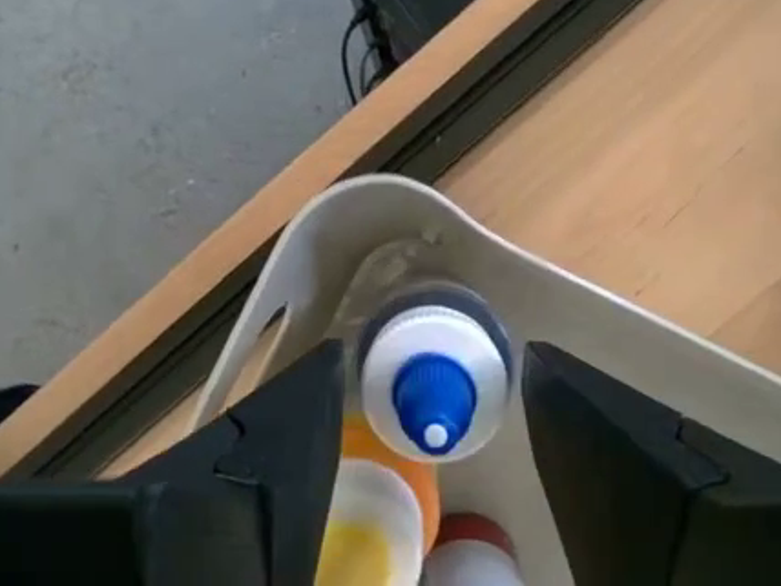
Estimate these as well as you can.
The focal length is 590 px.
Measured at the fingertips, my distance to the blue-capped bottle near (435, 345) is 0.01 meters.
